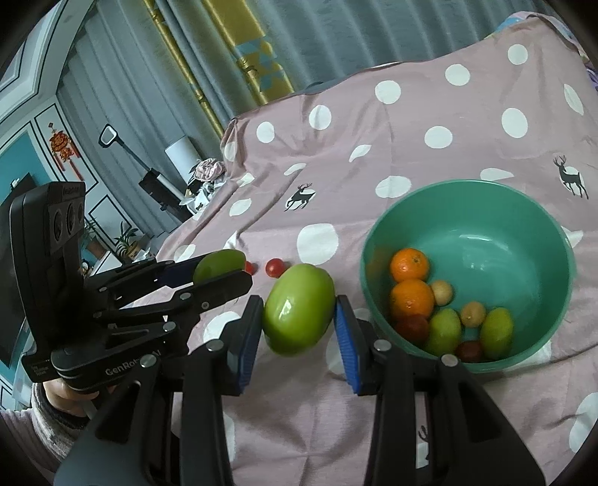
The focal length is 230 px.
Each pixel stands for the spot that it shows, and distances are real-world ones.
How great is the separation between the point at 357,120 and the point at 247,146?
0.373m

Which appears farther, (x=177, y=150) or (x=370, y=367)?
(x=177, y=150)

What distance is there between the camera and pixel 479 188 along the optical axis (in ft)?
0.633

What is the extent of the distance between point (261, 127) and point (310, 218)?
1.408 ft

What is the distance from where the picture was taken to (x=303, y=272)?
0.111m

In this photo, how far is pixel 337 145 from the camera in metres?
0.576

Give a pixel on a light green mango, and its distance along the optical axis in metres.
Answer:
(298, 310), 0.101 metres

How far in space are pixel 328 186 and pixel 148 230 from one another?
2.369m

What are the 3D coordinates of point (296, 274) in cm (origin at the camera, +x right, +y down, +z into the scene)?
(-0.2, 1.4, 11.1)

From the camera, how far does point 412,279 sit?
20.4 centimetres

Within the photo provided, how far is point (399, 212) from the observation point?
9.13 inches

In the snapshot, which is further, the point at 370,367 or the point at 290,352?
the point at 290,352

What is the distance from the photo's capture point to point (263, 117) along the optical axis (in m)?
0.640

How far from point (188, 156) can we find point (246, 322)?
133.4cm

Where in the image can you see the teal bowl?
(523, 209)

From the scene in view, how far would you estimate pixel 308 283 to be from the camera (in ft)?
0.350

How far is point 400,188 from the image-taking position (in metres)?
0.368

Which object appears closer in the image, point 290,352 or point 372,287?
point 290,352

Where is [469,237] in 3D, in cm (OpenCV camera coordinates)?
(20.4, -0.8, 22.4)
